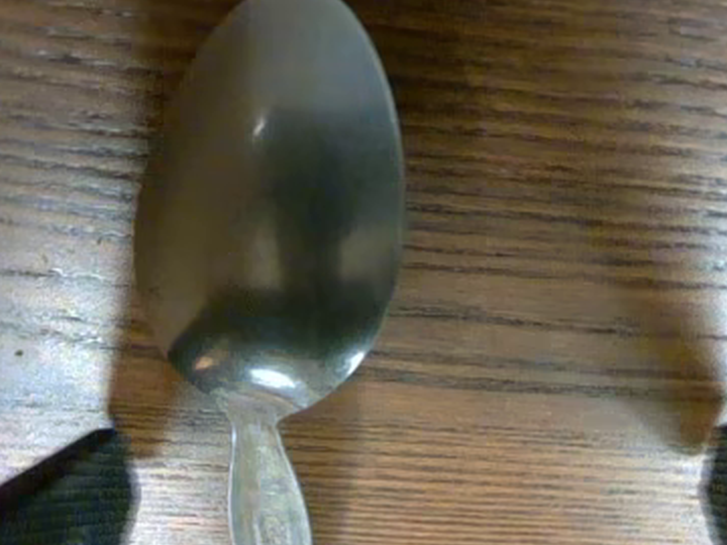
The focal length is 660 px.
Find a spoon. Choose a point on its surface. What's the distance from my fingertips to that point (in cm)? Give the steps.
Where the fingertips would meet: pixel (417, 461), depth ≈ 9.5 cm
Spoon: pixel (271, 198), depth ≈ 6.1 cm
Forward = object depth - fingertip depth = 6.1 - 9.5 = -3.4 cm
Right of the fingertips ≈ -1.3 cm
Down from the fingertips ≈ -3.7 cm
Straight-line distance = sqrt(forward^2 + right^2 + down^2) = sqrt((-3.4)^2 + (-1.3)^2 + (-3.7)^2) = 5.2 cm
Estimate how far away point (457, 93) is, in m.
0.070
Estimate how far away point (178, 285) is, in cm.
6.6
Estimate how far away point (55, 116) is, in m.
0.071
